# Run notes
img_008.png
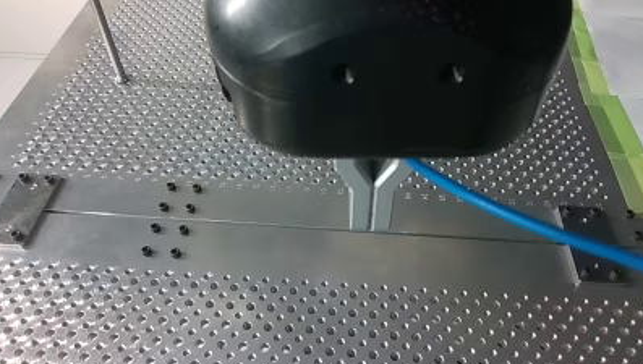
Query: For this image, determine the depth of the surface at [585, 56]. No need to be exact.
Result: Close to 76 cm.
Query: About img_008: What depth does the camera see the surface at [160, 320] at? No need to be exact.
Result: Somewhere near 47 cm.
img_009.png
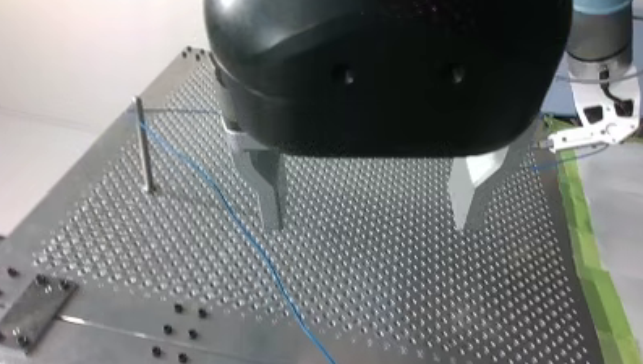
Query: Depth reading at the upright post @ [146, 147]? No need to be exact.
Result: Roughly 71 cm from the viewpoint.
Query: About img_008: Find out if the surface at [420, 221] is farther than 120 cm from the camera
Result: No.
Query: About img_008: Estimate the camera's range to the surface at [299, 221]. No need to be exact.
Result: Depth: 55 cm.
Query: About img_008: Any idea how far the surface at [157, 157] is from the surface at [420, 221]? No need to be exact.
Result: approx 33 cm
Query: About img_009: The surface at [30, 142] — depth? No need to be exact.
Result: Approximately 187 cm.
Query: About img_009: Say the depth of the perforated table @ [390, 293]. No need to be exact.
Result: Around 65 cm.
